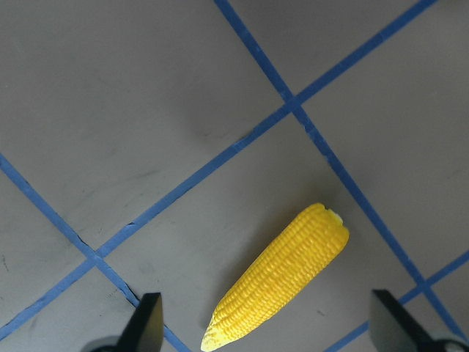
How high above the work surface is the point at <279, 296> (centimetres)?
4.4
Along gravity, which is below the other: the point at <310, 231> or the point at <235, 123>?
point at <235, 123>
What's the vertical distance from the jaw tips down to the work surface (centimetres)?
16.8
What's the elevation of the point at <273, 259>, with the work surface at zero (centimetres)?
3.8
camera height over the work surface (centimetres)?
31.1
